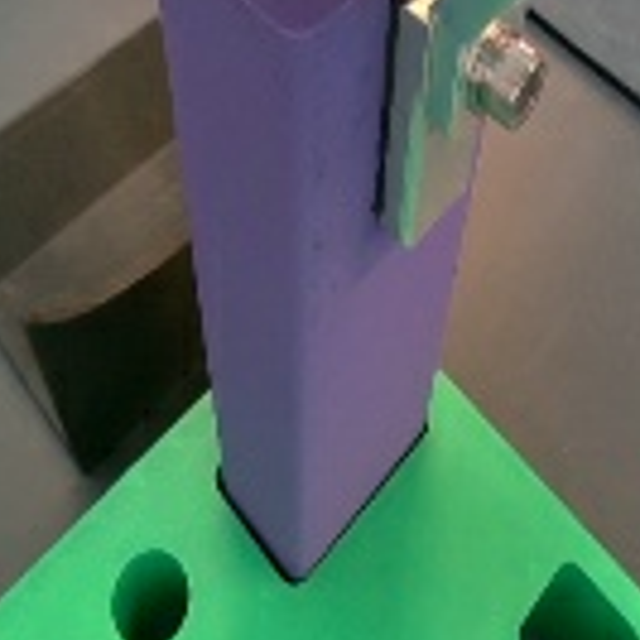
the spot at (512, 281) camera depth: 13 in
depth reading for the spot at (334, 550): 9 in
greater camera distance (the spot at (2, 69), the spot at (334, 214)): the spot at (2, 69)
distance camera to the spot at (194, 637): 8 in
